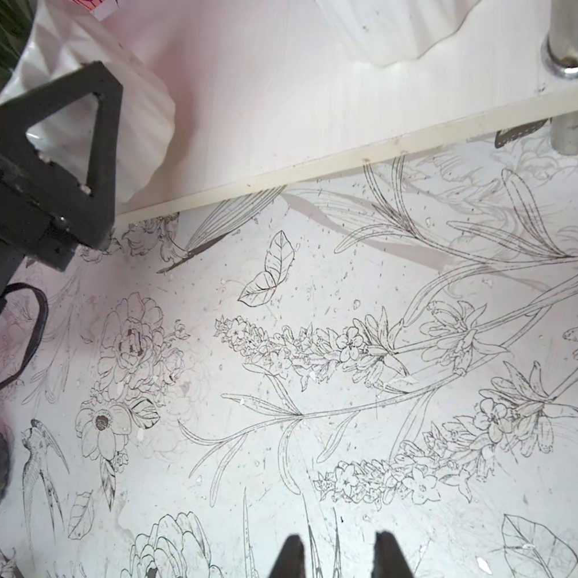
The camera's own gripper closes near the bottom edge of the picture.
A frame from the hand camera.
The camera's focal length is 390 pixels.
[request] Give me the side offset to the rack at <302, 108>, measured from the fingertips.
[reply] 0.022m to the left.
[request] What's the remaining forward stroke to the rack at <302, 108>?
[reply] 0.203m more.
